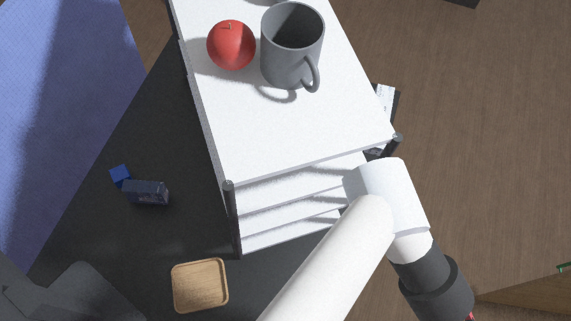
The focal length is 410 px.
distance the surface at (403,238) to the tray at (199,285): 55.0 centimeters
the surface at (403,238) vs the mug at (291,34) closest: the surface at (403,238)
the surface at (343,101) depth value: 60.8 centimeters
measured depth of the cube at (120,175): 94.7 centimeters
